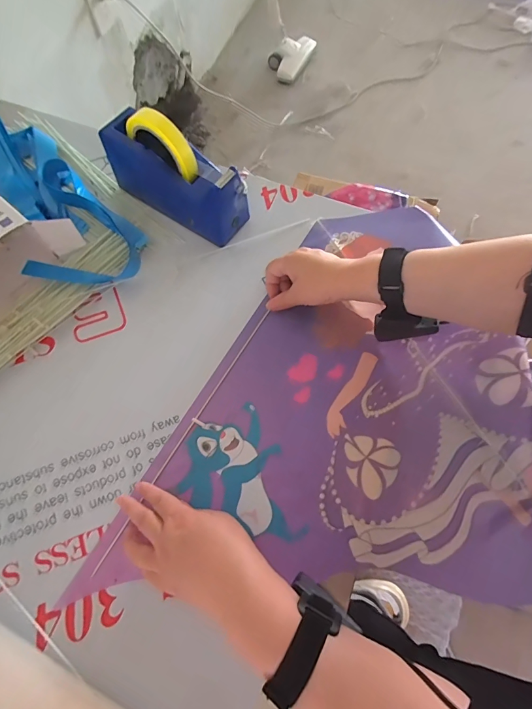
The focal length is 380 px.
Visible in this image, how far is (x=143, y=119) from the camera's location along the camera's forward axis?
1.514 feet

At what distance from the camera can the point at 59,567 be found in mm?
386

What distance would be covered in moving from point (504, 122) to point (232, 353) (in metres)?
1.314

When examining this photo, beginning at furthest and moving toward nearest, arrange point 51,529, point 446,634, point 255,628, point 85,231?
1. point 446,634
2. point 85,231
3. point 51,529
4. point 255,628

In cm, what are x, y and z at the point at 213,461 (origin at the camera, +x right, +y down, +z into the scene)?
(-6.0, 12.2, 43.0)

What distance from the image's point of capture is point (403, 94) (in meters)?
1.285

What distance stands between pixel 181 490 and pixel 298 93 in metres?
1.419

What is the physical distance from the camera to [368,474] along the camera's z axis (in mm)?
422

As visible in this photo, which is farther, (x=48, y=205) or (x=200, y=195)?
(x=48, y=205)

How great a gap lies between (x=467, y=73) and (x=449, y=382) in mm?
1416

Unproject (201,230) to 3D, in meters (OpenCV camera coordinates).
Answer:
(-0.091, -0.176, 0.533)

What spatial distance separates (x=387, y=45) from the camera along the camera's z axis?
1.329 meters

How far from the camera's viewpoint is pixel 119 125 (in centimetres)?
49.5

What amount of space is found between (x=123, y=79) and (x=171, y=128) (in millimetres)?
703

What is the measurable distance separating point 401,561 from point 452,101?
1446 millimetres

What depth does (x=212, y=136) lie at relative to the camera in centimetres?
123.5

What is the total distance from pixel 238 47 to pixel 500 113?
90.9cm

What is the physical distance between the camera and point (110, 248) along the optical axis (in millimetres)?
524

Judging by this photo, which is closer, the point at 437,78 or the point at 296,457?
the point at 296,457

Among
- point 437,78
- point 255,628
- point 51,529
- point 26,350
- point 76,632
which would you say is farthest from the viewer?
point 437,78

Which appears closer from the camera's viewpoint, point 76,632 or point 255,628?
point 255,628

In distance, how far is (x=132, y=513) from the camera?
1.261 feet

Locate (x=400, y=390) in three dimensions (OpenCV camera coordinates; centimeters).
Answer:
(16.4, 4.4, 45.7)
